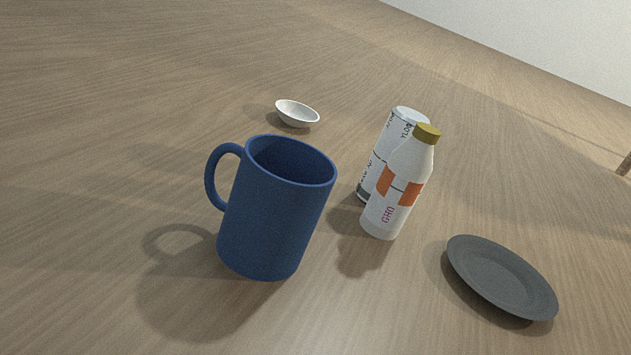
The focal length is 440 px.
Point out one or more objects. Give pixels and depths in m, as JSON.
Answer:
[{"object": "mug", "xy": [270, 204], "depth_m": 0.370}, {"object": "bottle", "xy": [401, 183], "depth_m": 0.505}, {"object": "bowl", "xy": [296, 113], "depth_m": 0.778}, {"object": "plate", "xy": [502, 277], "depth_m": 0.555}]

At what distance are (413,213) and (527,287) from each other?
0.17 meters

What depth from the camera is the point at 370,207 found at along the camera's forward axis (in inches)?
21.20

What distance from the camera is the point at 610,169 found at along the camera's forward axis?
126.1 centimetres

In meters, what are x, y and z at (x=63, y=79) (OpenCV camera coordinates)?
(-0.346, -0.134, 0.608)

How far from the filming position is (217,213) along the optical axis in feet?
1.56

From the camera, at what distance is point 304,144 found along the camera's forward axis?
43.3 centimetres

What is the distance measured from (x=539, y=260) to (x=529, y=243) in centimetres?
4.3

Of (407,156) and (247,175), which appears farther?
(407,156)

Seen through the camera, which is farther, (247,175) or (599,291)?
(599,291)

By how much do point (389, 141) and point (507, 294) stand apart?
23.1 cm

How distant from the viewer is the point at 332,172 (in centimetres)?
40.8

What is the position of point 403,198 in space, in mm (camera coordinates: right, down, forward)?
(102, 25, 513)

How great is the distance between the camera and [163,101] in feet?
2.16

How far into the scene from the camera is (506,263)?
58.3 cm

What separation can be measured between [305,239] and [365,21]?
186.8 centimetres

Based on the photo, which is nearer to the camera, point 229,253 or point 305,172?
point 229,253

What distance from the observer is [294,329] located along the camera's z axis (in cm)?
37.7
